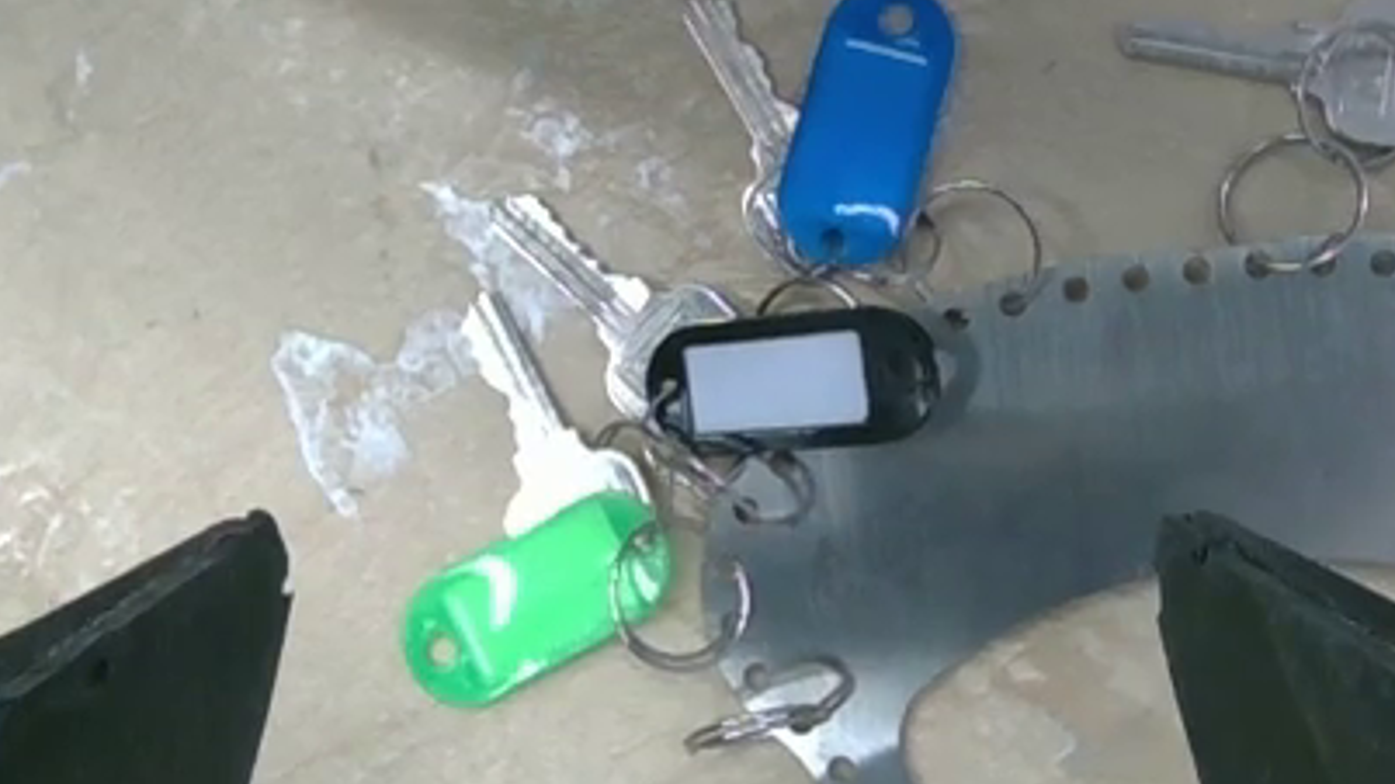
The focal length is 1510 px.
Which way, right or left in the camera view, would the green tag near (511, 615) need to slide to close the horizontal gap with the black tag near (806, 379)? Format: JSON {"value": "right"}
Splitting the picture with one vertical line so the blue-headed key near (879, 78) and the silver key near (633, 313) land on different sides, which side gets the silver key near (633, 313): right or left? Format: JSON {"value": "left"}
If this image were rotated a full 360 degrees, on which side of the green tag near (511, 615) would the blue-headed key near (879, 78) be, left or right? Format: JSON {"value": "right"}
